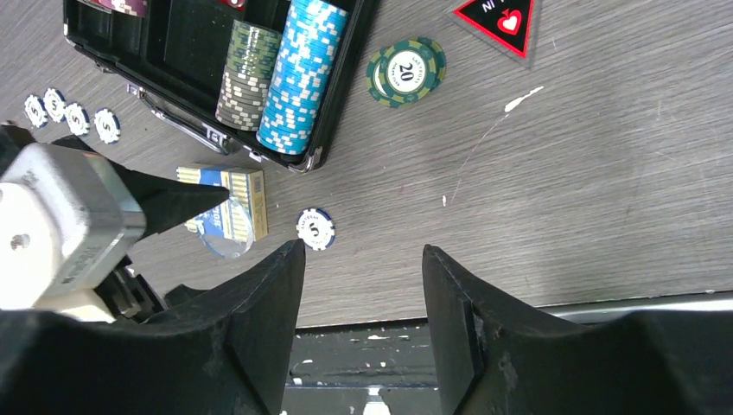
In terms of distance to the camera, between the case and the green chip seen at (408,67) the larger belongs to the case.
